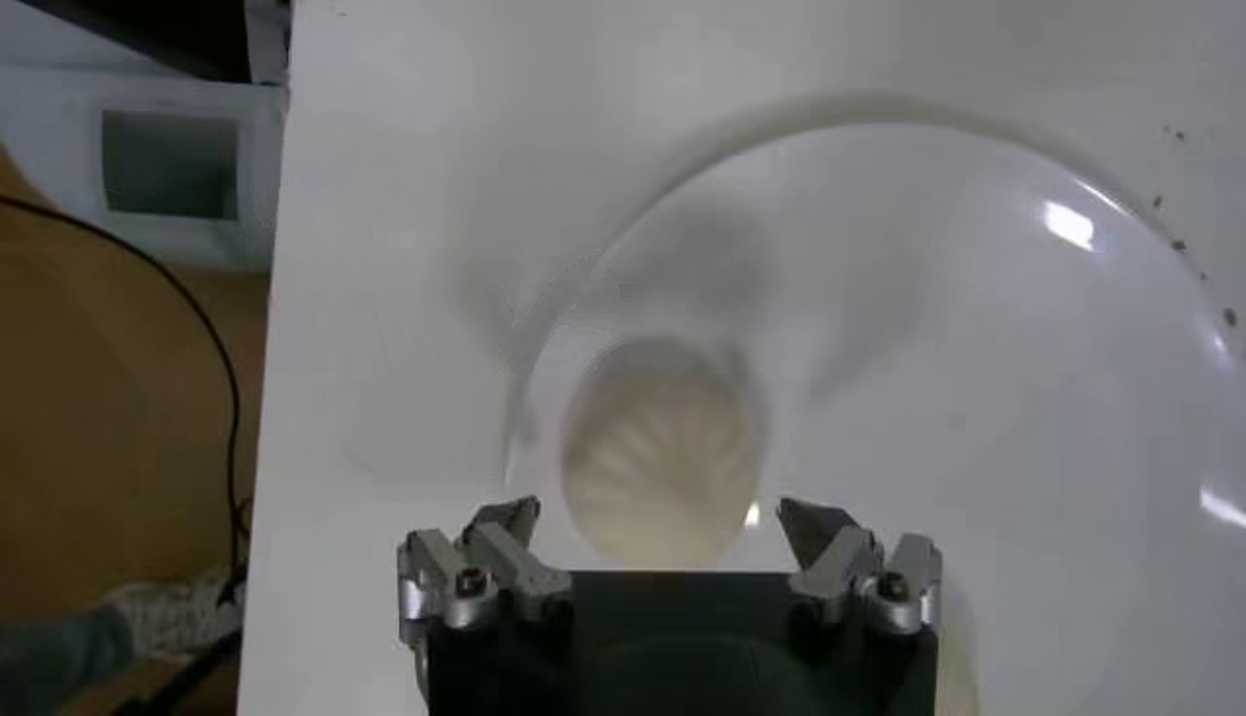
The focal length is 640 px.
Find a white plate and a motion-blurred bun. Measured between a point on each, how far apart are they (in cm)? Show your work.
White plate: at (1013, 372), depth ≈ 28.1 cm
Motion-blurred bun: at (657, 454), depth ≈ 28.1 cm
Offset in the image plane ≈ 16.2 cm
Depth offset = 28.1 - 28.1 = 0.0 cm
Distance = sqrt(offset in the image plane^2 + depth offset^2) = sqrt(16.2^2 + 0.0^2) = 16.2 cm
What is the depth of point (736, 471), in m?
0.282
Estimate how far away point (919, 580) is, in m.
0.153
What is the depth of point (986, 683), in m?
0.283
